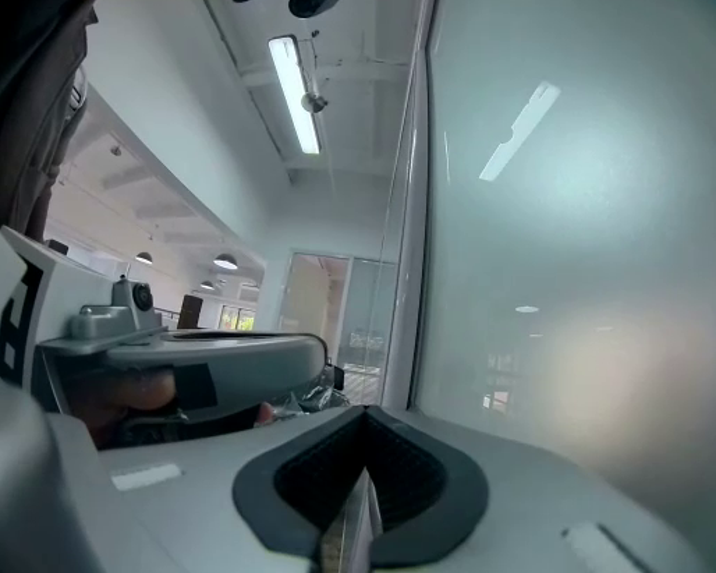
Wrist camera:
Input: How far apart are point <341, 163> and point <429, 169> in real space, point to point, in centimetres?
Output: 335.5 centimetres
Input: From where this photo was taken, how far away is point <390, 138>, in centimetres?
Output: 261.8 centimetres
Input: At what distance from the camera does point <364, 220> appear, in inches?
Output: 136.4 inches
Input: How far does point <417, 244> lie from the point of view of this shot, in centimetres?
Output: 34.1 centimetres
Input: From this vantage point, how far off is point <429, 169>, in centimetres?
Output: 39.6 centimetres
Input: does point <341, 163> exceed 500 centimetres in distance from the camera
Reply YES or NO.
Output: NO
